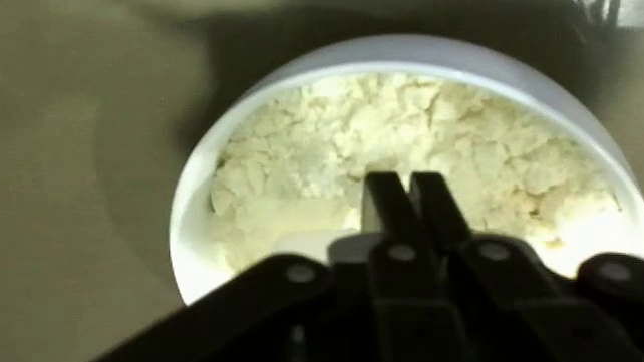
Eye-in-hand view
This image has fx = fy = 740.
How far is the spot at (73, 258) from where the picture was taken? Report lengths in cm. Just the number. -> 37.6
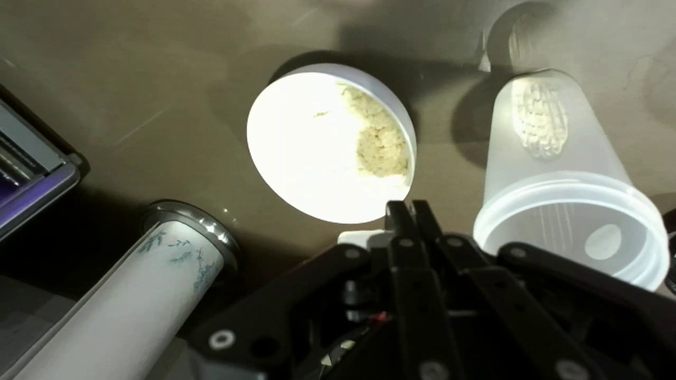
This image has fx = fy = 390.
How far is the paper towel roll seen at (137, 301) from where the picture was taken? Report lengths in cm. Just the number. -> 49.8
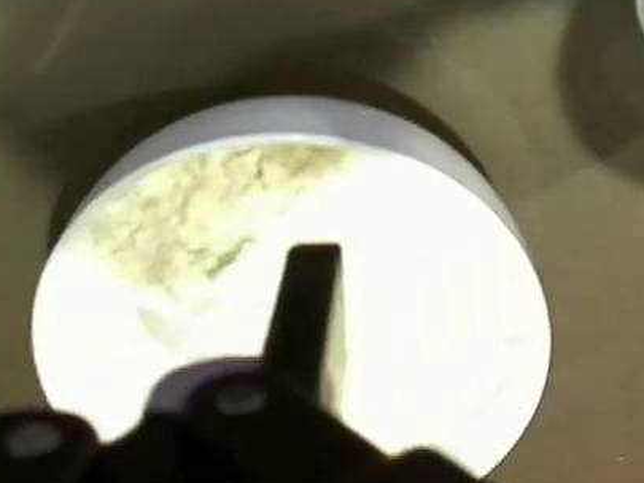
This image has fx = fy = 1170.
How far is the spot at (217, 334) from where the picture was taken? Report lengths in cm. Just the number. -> 38.2
